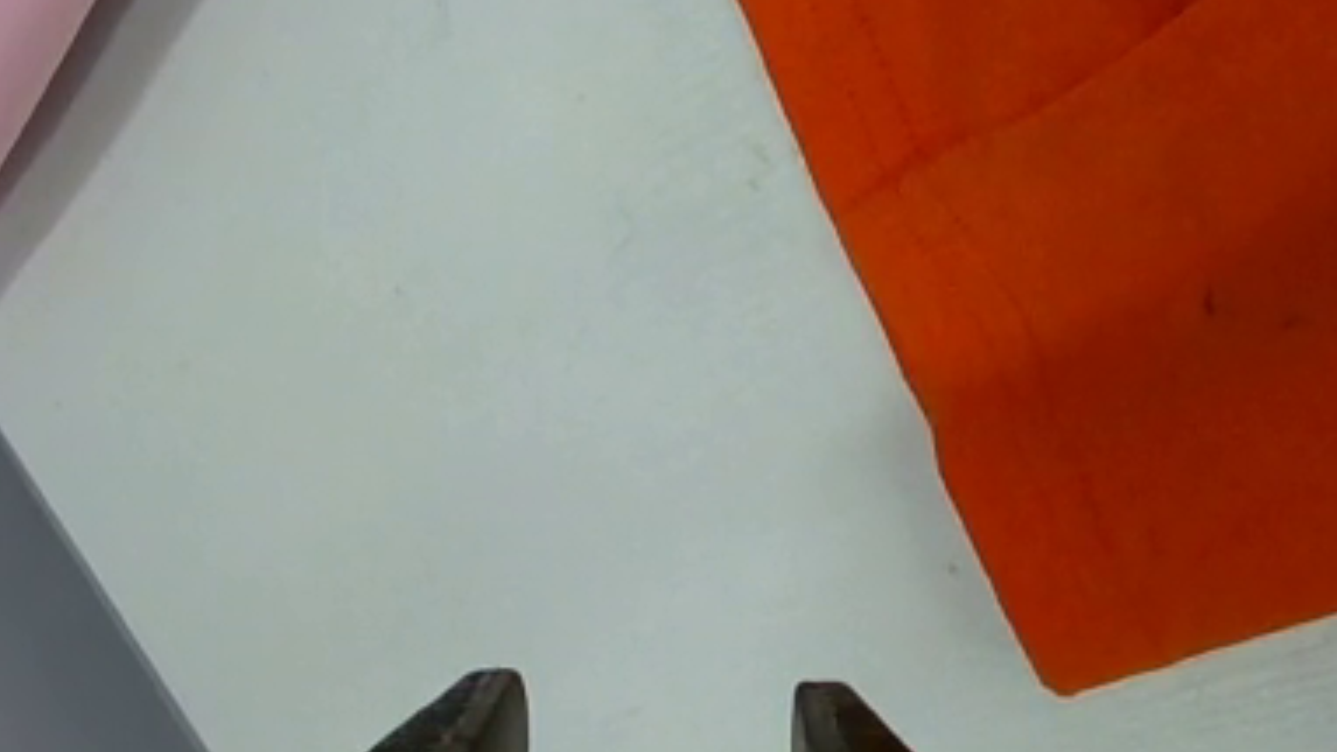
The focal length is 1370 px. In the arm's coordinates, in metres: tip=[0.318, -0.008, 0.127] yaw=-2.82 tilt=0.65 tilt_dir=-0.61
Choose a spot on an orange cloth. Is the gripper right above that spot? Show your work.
Orange cloth: at (1307, 82)
Where the gripper would land: (922, 444)
Error right in the image ~ 0.053 m
Error up in the image ~ 0.061 m
Image right, in the arm's axes = (cos(yaw), sin(yaw)) = (cos(-2.82), sin(-2.82)) = (-0.949, -0.316)
Image up, in the arm's axes = (-sin(yaw), cos(yaw)) = (0.316, -0.949)
Move = error right * image right + error up * image up = 0.053 * (-0.949, -0.316) + 0.061 * (0.316, -0.949) = (-0.031, -0.075) m
Goal = tip + move = (0.318, -0.008) + (-0.031, -0.075) = (0.287, -0.083) m
Distance to move = sqrt((-0.031)**2 + (-0.075)**2) = 0.081 m
Lined up (within 0.02 m)? 0.081 >= 0.02, so no
